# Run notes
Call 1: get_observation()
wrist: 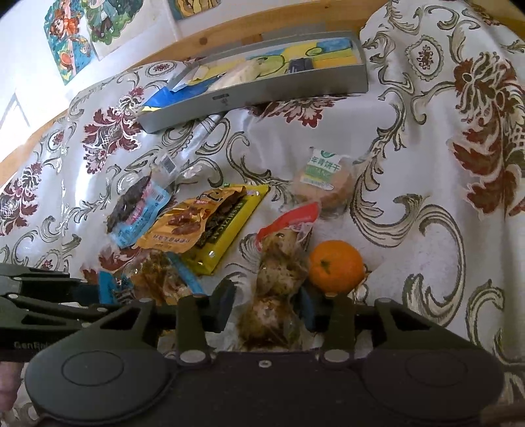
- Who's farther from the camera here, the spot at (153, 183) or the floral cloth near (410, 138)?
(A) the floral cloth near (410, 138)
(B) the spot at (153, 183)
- B
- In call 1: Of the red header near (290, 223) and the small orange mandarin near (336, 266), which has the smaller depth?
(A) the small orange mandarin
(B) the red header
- A
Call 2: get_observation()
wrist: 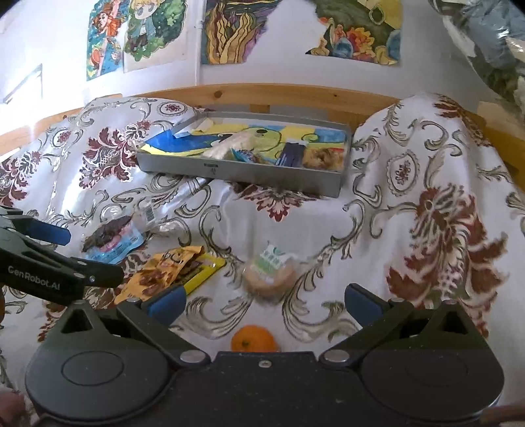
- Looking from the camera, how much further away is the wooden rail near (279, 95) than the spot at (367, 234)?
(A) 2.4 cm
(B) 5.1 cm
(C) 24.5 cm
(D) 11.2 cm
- C
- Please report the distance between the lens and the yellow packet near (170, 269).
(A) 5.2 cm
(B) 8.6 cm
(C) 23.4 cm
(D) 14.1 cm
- C
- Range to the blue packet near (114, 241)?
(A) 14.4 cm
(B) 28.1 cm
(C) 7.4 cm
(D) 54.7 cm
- B
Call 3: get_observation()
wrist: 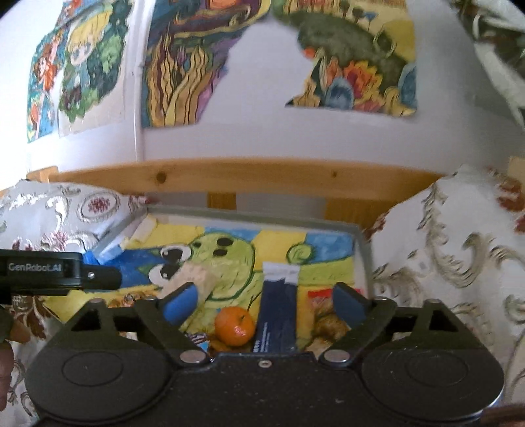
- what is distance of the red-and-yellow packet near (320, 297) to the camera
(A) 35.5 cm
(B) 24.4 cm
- B
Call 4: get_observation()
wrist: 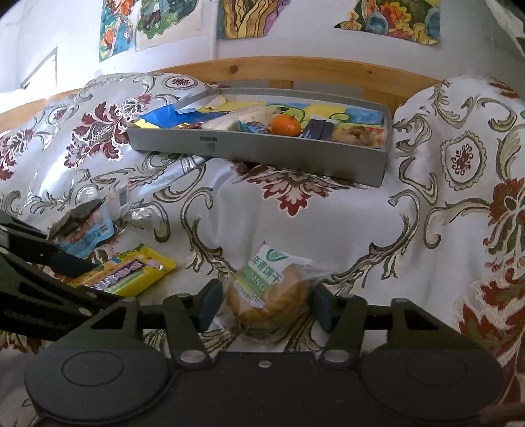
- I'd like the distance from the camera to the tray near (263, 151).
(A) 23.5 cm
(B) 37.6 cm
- A
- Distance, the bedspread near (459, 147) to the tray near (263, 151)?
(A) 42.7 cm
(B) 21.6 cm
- B
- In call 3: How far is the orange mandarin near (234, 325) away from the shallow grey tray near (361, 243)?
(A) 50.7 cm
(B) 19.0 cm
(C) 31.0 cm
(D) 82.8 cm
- B
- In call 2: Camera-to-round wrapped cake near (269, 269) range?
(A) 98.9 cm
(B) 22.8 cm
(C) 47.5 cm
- B
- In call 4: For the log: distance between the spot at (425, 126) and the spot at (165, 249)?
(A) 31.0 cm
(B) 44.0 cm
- A
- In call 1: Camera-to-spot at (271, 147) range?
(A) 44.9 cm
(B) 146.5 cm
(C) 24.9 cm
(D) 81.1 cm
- C
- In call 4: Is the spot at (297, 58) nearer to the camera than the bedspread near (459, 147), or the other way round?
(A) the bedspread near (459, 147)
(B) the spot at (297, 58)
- A
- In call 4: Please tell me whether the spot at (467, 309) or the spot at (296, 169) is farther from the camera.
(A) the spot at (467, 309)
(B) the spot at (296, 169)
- B
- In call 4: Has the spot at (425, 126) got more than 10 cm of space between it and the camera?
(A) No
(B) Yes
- B
